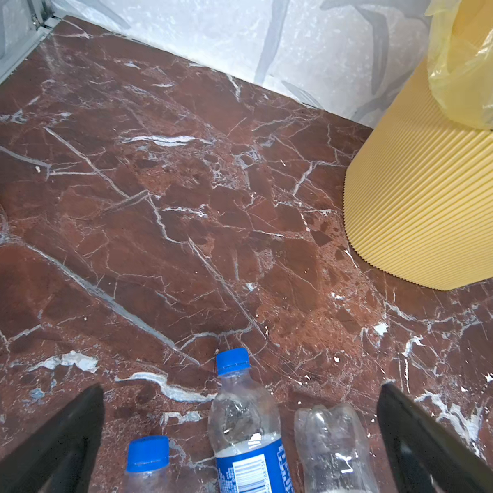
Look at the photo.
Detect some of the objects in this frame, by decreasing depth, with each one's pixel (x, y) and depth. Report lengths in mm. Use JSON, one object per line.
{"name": "clear plastic bottle", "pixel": [332, 444], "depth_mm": 228}
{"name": "clear plastic bottle", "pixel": [244, 428], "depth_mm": 214}
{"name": "clear plastic bottle", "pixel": [148, 471], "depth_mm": 196}

